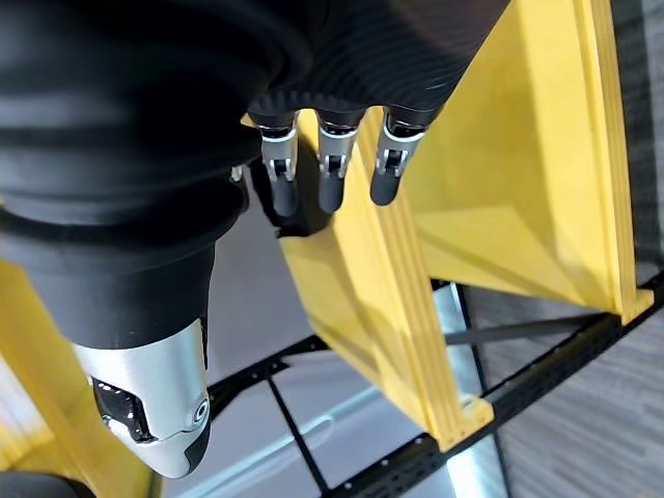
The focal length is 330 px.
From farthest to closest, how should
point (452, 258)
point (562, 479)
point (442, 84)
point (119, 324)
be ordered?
point (562, 479), point (452, 258), point (442, 84), point (119, 324)

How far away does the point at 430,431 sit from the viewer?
1.235ft

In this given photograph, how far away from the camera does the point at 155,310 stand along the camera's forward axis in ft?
0.226

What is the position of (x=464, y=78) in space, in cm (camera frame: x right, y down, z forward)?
(24.6, -31.3, 54.9)

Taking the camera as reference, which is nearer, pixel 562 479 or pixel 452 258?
pixel 452 258

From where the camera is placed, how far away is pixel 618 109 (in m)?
0.406

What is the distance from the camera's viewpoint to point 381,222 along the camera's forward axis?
0.939 feet

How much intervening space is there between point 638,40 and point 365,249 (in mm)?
561

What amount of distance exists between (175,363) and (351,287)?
330 mm

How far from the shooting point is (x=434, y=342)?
334 mm

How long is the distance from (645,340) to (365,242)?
2.293ft

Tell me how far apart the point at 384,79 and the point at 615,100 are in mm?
496

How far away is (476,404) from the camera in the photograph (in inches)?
16.01

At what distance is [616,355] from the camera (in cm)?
70.3

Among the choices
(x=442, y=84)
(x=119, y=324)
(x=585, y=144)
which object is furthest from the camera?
(x=585, y=144)

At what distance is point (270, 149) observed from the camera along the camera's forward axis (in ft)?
0.488

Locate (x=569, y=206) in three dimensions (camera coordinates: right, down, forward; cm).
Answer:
(37.0, -8.6, 48.2)

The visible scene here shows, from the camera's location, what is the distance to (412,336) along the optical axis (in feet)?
1.061

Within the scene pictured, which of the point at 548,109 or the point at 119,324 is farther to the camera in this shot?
the point at 548,109

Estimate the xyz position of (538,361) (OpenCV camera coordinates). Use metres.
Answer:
(0.301, 0.131, 0.446)

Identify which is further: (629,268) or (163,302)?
(629,268)

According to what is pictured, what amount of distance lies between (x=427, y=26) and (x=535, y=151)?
53.5cm

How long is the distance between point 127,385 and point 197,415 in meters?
0.022
